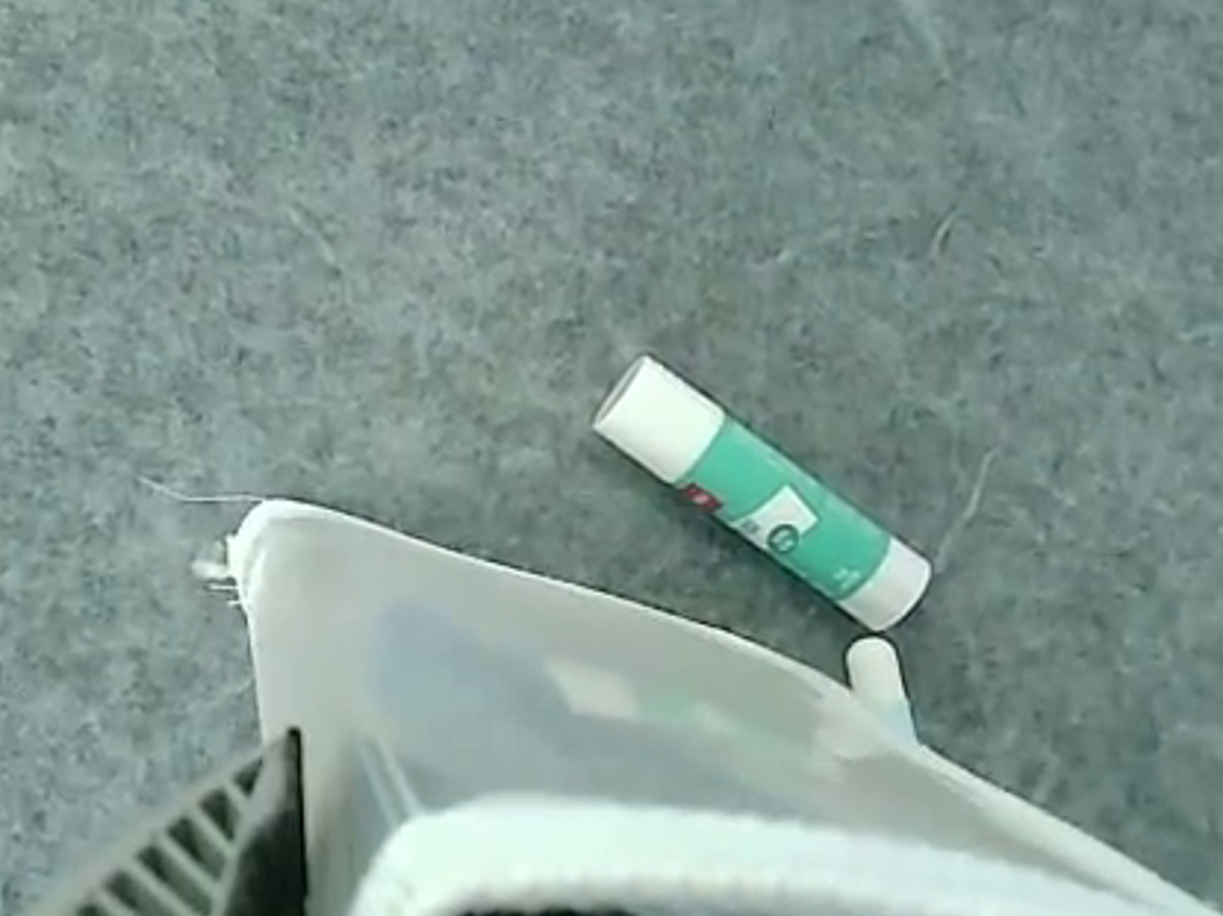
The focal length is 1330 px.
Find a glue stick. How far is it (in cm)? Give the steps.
Position in the image: (761, 496)
Edges: (614, 387), (915, 608)
Size in the image = sqrt((915 - 614)**2 + (608 - 387)**2) = 373 px
Actual size ~ 8.1 cm
Distance = focal length * actual size / size in the image = 1330 * 8.1 / 373 = 28.9 cm
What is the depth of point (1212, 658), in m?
0.30
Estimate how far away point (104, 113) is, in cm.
26.6
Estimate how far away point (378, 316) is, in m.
0.27
